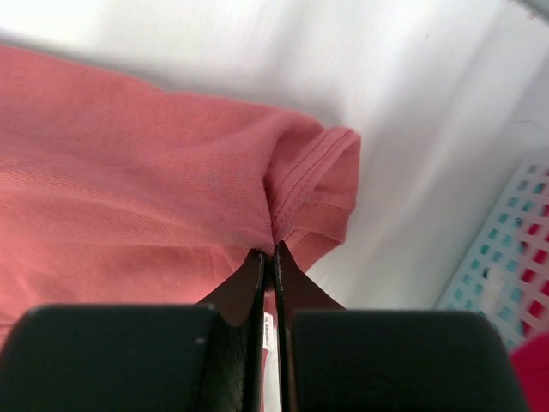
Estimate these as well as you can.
**Question:** For pixel (254, 253) and pixel (275, 180), which is farther from the camera?
**Answer:** Pixel (275, 180)

**Question:** camera to the stitched hem @ (313, 184) distance pls
Round it.
**Answer:** About 15cm

**Question:** I need to know: is pixel (410, 215) nearer the camera than pixel (116, 258) is? Yes or no?
**Answer:** No

